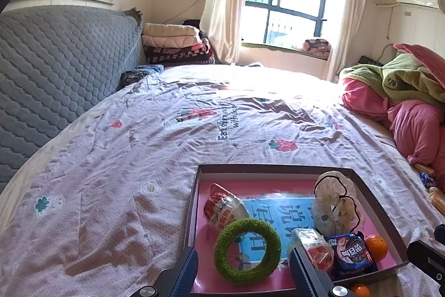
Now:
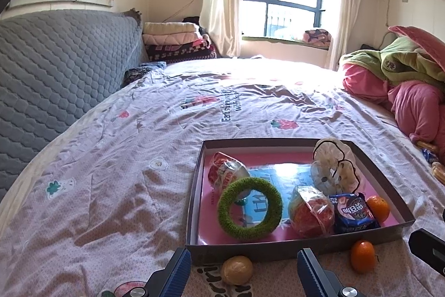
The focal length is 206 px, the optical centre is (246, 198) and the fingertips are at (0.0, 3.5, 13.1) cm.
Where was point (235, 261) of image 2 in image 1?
out of view
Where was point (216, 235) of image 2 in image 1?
[212, 278]
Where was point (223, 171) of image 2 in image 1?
[220, 209]
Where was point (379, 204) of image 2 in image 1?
[378, 245]
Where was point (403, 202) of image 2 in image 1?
[401, 240]
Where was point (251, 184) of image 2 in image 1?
[250, 227]
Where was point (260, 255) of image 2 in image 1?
out of view
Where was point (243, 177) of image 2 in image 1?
[242, 217]
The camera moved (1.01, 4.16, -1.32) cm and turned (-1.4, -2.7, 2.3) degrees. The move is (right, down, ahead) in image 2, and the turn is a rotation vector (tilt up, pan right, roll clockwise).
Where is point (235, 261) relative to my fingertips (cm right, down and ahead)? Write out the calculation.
Same point in image 1: out of view, so can't triangulate
Depth by eye ≈ 19.4 cm
Right of the camera ≈ -1.1 cm
Down from the camera ≈ 6.1 cm
Offset = (right, down, depth) - fingertips = (-1.1, 6.1, 19.4) - (0.0, 3.5, 13.1) = (-1.1, 2.6, 6.3) cm
If I closed now, would that point be between the fingertips? no
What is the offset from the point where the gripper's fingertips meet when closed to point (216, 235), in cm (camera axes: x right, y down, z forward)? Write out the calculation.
Same point in image 1: (212, 278)
Lens distortion: too large to triangulate
Depth by eye ≈ 24.2 cm
Right of the camera ≈ -3.6 cm
Down from the camera ≈ 4.5 cm
Offset = (right, down, depth) - fingertips = (-3.6, 4.5, 24.2) - (0.0, 3.5, 13.1) = (-3.6, 1.0, 11.1) cm
If I closed now, would that point be between the fingertips? no
